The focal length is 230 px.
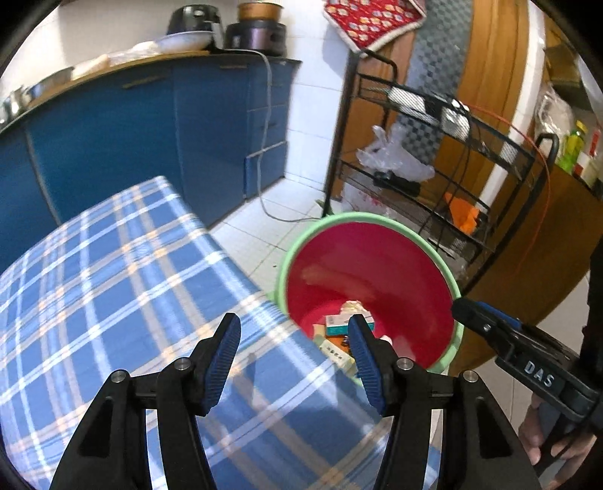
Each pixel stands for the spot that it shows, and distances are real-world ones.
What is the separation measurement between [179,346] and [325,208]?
20.94 inches

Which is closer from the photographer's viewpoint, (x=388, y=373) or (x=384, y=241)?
(x=388, y=373)

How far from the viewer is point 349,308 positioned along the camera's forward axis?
0.47 m

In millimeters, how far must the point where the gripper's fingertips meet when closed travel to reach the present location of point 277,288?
131

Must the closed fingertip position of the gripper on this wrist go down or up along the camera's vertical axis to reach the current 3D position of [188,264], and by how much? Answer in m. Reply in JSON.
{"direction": "up", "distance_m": 0.028}

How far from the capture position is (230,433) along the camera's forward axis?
125 millimetres

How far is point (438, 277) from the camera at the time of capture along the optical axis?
0.956ft

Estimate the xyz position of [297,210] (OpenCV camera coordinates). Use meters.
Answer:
(0.007, -0.259, 1.247)

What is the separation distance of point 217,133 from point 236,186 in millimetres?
325

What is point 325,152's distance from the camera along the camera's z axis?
4.057 feet

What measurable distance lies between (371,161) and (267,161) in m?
0.85

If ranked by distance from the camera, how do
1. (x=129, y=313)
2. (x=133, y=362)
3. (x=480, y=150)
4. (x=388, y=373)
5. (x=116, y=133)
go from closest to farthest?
(x=388, y=373) → (x=133, y=362) → (x=129, y=313) → (x=480, y=150) → (x=116, y=133)

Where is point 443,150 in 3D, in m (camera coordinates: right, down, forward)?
(0.730, -0.530, 0.897)

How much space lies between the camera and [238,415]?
13.5 cm

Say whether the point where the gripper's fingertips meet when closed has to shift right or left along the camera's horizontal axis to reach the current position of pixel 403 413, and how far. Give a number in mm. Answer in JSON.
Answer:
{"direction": "right", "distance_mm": 32}

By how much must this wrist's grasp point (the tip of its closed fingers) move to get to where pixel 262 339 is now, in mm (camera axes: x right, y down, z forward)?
(-27, 31, 49)

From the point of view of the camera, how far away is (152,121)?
514mm

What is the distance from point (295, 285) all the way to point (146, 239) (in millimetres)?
210

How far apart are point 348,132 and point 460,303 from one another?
1.13 m

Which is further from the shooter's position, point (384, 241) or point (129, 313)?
point (384, 241)

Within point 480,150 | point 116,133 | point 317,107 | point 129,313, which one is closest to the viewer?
point 129,313

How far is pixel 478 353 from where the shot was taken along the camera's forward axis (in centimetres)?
55.6

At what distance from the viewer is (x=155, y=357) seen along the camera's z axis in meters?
0.15

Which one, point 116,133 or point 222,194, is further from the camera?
point 222,194

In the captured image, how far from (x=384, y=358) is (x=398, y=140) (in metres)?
0.49

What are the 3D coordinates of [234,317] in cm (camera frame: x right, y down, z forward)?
(-3.1, 3.0, 11.3)

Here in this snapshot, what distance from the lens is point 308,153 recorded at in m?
1.29
